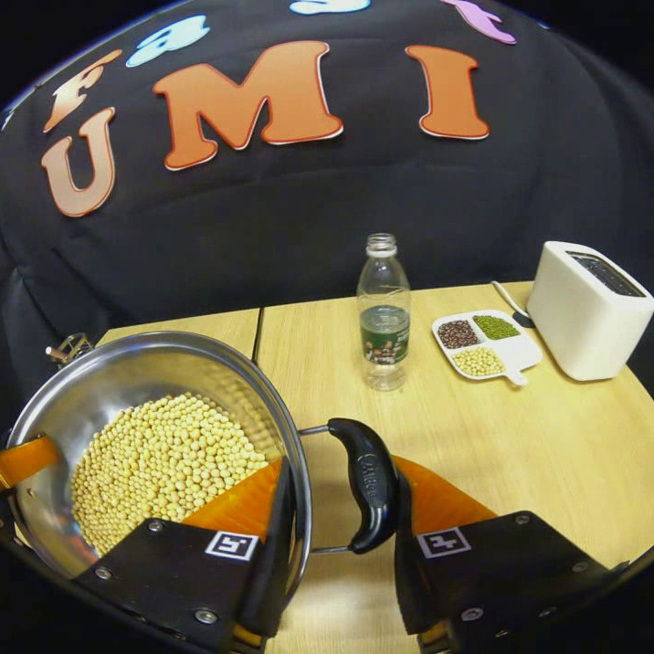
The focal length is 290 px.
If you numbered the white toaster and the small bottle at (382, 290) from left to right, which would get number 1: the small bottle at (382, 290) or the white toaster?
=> The small bottle.
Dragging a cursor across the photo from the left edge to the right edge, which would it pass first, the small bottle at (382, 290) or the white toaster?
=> The small bottle.
